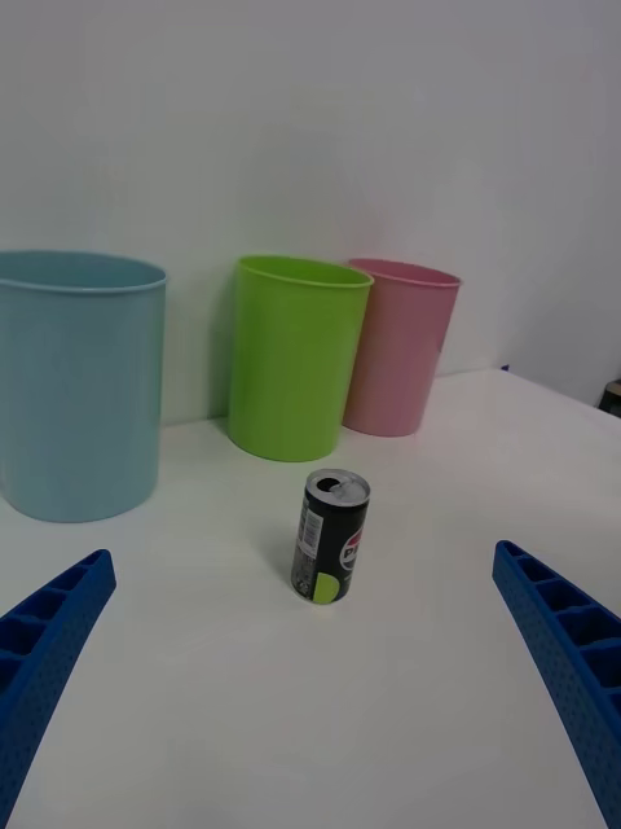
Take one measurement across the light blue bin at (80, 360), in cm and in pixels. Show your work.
True size ≈ 26.5 cm
Endpoints: (82, 253), (82, 521)
Size in pixels = 521 − 253 = 268 px
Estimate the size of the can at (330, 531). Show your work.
True size ≈ 11.4 cm
Endpoints: (318, 603), (341, 469)
Size in pixels = √((341 − 318)² + (603 − 469)²) = 136 px
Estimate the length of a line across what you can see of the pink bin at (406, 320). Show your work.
True size ≈ 25.8 cm
Endpoints: (398, 435), (405, 264)
Size in pixels = √((405 − 398)² + (435 − 264)²) = 171 px
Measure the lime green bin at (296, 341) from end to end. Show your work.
True size ≈ 26.2 cm
Endpoints: (274, 459), (307, 261)
Size in pixels = √((307 − 274)² + (459 − 261)²) = 201 px
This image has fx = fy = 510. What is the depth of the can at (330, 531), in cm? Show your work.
Depth = focal length × true size ÷ size in pixels = 510 × 11.4 ÷ 136 = 42.8 cm
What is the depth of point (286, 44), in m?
0.56
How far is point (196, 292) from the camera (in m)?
0.62
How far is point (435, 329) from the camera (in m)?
0.67
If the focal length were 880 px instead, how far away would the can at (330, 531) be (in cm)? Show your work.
Depth = focal length × true size ÷ size in pixels = 880 × 11.4 ÷ 136 = 73.8 cm
